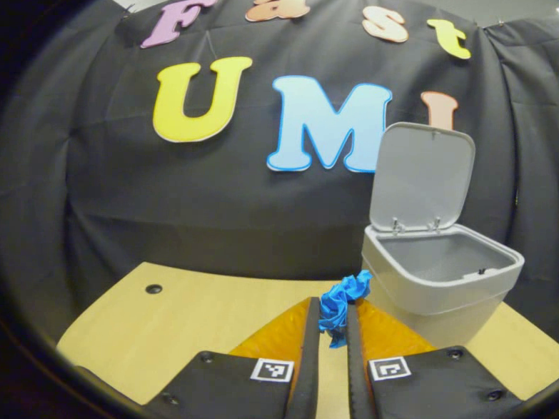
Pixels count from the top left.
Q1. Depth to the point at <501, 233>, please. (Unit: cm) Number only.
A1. 57.1

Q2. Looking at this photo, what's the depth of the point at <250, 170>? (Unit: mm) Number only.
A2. 641

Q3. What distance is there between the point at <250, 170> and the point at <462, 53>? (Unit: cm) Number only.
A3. 95.6

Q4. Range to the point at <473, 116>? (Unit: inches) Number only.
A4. 20.8

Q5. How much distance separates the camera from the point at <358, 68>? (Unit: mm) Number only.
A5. 561

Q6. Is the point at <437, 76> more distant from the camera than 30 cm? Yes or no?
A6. yes

